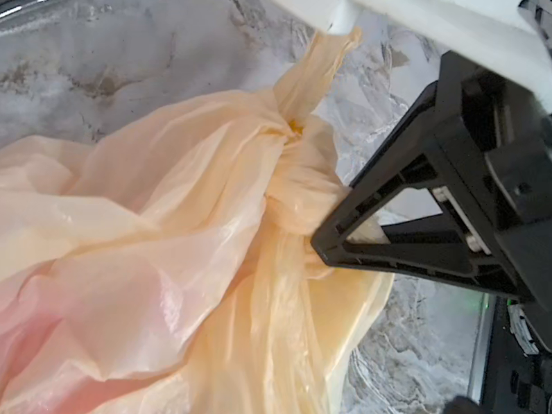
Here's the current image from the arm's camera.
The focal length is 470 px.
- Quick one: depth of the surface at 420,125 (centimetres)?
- 16.1 cm
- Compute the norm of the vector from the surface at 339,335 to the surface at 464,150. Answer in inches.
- 4.5 in
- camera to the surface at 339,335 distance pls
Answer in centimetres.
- 23.4 cm
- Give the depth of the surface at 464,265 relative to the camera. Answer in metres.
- 0.182 m
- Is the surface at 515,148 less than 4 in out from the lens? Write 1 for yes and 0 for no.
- 0
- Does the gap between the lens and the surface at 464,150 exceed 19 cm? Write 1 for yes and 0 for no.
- 0
